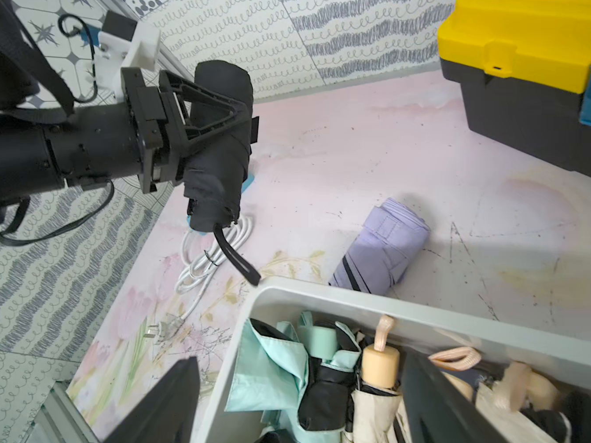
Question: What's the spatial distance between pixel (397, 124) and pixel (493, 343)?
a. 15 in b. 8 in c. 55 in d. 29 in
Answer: a

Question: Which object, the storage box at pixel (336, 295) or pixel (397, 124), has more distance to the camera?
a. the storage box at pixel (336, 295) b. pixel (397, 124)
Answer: b

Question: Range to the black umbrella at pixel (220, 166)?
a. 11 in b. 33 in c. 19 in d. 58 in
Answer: a

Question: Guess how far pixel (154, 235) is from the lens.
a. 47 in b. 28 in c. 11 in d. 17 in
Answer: b

